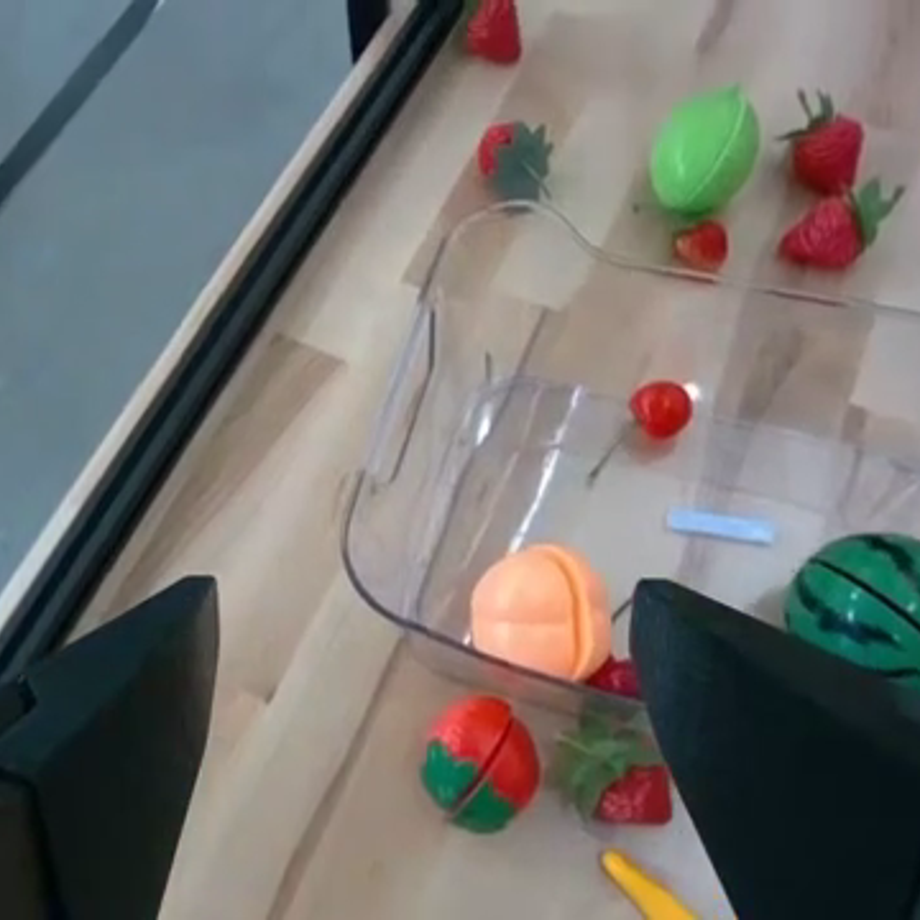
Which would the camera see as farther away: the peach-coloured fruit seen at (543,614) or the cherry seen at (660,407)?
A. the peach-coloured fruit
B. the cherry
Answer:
B. the cherry
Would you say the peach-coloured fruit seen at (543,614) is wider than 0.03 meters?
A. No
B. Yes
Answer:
B. Yes
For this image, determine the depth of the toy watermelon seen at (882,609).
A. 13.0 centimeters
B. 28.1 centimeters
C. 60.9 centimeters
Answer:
B. 28.1 centimeters
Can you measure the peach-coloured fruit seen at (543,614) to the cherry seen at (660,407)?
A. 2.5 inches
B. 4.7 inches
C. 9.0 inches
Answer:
B. 4.7 inches
